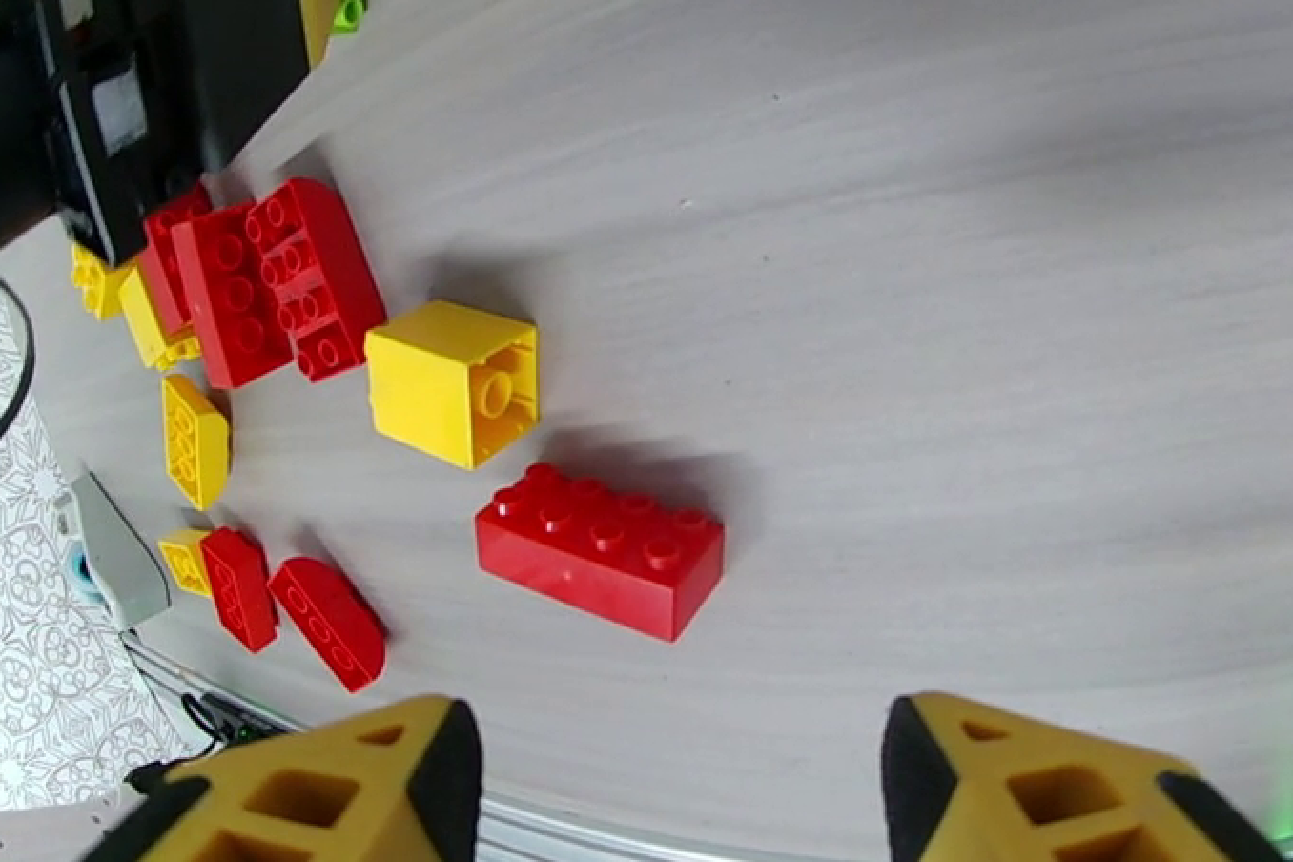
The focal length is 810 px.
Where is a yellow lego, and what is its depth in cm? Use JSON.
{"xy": [449, 365], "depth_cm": 19.8}
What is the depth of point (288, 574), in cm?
29.9
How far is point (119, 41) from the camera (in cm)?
12.1
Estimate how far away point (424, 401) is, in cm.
20.7
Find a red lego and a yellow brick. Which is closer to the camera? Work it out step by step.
Red lego: pixel (628, 559), depth ≈ 20.1 cm
Yellow brick: pixel (178, 546), depth ≈ 35.8 cm
Comparison: 20.1 < 35.8
Closer: red lego
